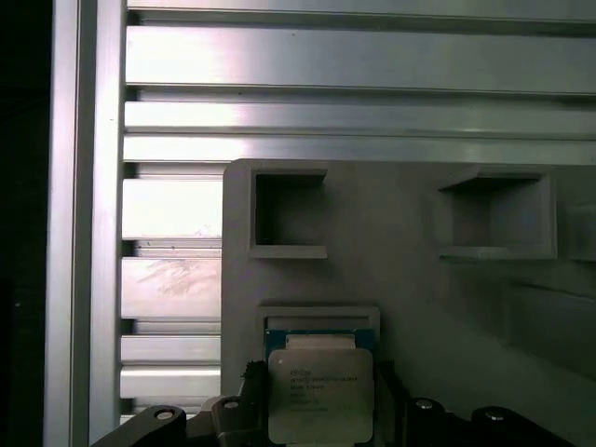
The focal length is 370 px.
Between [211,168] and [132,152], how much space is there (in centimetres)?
4.1

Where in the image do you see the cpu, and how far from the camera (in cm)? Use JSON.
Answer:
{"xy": [320, 393], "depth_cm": 14.5}

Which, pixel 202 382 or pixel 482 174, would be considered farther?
pixel 202 382

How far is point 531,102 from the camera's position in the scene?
0.20m

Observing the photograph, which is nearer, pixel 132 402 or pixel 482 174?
pixel 482 174

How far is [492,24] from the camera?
194mm

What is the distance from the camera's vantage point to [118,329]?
185 mm

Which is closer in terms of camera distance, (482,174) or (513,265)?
(482,174)

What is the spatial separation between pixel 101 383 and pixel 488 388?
7.67 inches

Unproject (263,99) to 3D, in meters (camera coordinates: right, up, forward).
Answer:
(-0.018, 0.067, 0.191)

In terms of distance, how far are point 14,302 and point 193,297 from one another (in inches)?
45.13

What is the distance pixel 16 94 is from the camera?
1023 mm

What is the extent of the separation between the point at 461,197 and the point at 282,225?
3.58 inches

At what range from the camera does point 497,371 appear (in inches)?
7.25

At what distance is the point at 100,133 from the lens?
7.33 inches

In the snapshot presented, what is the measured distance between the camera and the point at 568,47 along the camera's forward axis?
19.5 cm

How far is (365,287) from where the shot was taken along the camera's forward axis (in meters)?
0.18

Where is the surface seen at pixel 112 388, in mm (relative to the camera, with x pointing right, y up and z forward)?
(-93, -81, 184)
